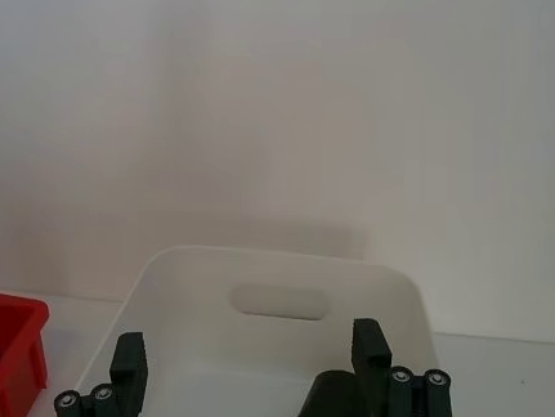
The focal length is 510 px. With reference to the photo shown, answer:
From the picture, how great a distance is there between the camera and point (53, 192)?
451mm

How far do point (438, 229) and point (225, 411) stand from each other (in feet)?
0.744

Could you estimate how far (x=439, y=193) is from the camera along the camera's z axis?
16.66 inches

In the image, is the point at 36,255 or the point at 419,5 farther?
the point at 36,255

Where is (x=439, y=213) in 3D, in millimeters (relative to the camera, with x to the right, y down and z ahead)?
(133, 3, 432)

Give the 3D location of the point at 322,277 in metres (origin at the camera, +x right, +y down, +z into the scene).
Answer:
(0.033, 0.052, 0.389)

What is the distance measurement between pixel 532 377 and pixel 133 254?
36.7 centimetres

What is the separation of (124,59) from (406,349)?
298 mm

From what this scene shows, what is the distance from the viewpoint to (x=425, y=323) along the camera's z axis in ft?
1.055

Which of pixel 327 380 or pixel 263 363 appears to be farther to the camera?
pixel 263 363

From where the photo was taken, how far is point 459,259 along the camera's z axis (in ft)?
1.483

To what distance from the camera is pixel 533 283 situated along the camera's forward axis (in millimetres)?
456

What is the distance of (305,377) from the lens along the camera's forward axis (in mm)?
421

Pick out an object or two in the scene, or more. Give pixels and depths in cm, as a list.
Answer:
- white box [164,277]: 38.5 cm

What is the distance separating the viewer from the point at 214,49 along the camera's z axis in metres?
0.379

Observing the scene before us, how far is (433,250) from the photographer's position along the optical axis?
17.71 inches

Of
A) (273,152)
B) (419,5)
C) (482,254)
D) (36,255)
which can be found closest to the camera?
(419,5)

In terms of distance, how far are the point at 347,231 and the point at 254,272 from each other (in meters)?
0.099
